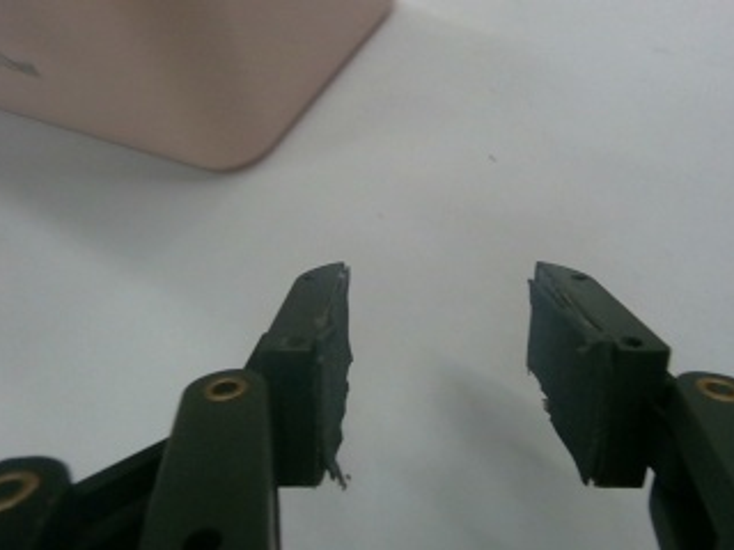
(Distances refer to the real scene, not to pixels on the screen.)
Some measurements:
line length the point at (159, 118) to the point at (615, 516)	18.4 centimeters
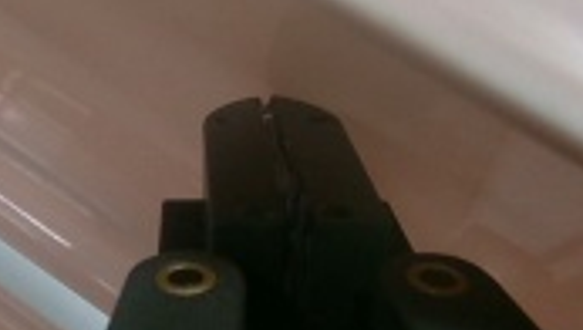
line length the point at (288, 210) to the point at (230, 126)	3.0 centimeters
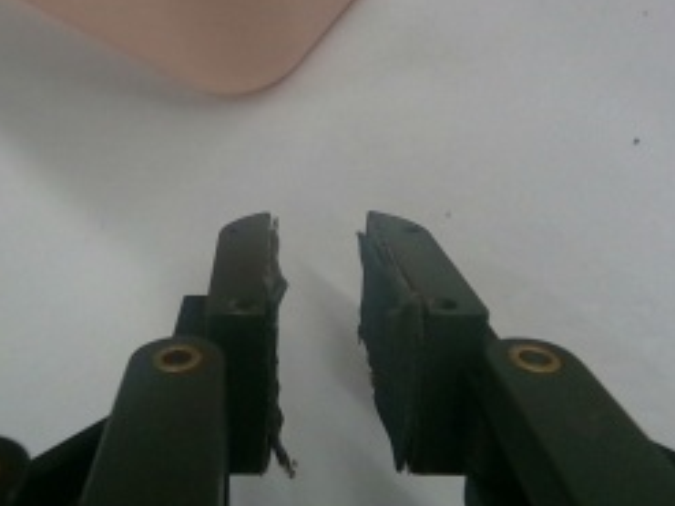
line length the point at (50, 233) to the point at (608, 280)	12.8 centimeters
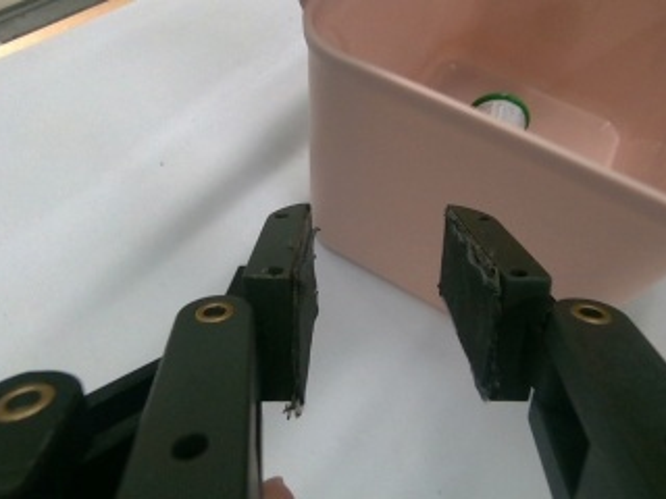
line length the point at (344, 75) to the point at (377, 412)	14.7 centimeters
